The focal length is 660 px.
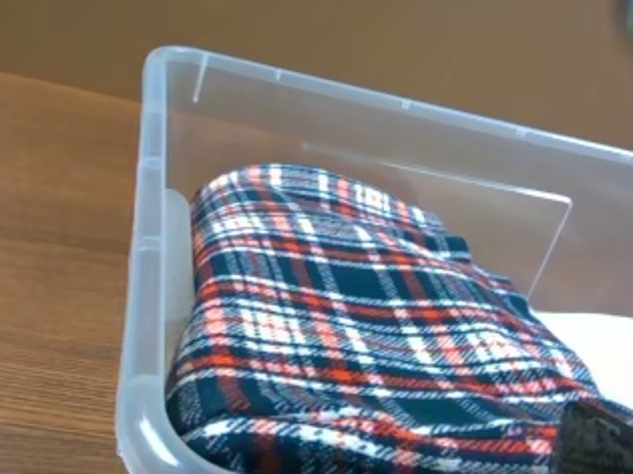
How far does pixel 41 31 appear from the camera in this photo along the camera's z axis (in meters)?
0.535

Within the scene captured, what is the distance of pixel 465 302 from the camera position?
0.283 m

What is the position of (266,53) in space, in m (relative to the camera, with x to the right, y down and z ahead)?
(-0.046, -0.166, 0.583)

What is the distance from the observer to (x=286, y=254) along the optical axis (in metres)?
0.269

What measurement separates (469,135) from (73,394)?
0.268 m

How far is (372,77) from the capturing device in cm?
61.5

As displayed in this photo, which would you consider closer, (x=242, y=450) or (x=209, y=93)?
(x=242, y=450)

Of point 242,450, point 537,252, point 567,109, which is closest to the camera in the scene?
point 242,450

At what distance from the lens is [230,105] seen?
0.366 metres

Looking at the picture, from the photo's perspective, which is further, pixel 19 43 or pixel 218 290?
pixel 19 43

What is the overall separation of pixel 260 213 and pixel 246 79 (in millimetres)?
104

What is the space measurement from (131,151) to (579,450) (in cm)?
45.7

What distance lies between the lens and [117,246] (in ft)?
1.311

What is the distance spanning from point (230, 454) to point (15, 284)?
21.6 centimetres

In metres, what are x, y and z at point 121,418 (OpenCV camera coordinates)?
(-0.042, 0.039, 0.137)

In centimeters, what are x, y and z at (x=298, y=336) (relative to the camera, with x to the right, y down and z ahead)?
(-0.7, 3.4, 23.0)

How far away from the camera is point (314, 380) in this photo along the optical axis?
0.215 metres

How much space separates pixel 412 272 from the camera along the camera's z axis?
0.290 m

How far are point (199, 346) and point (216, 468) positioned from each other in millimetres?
84

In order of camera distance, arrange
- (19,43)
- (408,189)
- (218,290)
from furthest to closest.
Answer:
(19,43), (408,189), (218,290)

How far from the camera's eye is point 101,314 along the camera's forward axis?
13.57 inches

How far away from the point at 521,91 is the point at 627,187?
231 millimetres

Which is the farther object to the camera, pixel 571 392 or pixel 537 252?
pixel 537 252
